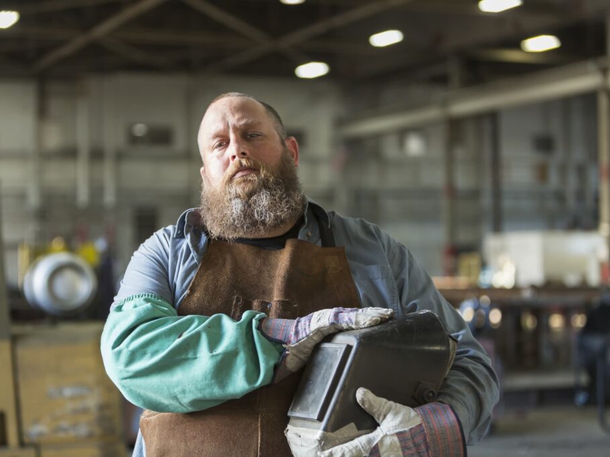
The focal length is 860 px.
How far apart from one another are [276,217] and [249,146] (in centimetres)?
19

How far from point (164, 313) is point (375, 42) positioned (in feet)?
44.6

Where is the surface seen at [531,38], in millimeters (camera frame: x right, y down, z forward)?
(4087, -3425, 15574)

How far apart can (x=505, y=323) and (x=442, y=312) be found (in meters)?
10.6

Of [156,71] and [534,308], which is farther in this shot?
[156,71]

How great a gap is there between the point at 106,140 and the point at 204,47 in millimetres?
3423

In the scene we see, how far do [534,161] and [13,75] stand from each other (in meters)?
13.4

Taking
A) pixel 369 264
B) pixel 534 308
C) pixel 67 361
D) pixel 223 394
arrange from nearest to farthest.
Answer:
1. pixel 223 394
2. pixel 369 264
3. pixel 67 361
4. pixel 534 308

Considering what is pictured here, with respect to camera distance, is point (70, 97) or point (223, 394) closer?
point (223, 394)

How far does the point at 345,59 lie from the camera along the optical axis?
19973mm

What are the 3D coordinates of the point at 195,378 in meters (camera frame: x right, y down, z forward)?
(-0.22, 0.30, 1.70)

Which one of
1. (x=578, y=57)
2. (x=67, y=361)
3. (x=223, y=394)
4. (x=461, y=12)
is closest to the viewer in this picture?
(x=223, y=394)

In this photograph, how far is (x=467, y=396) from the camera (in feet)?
6.08

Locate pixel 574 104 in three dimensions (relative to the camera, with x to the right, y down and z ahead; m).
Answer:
(7.06, -3.26, 22.64)

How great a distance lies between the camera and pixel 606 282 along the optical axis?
12.6 metres

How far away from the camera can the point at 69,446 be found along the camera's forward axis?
4790 millimetres

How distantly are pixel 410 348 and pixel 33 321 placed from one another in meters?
11.4

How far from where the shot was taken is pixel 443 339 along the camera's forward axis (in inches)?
70.5

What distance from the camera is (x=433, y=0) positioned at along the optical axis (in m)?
13.7

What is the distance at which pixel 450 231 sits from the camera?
17.9 meters

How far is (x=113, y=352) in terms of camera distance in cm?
176

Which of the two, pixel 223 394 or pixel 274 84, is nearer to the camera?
pixel 223 394

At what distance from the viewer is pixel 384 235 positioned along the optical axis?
2156 millimetres
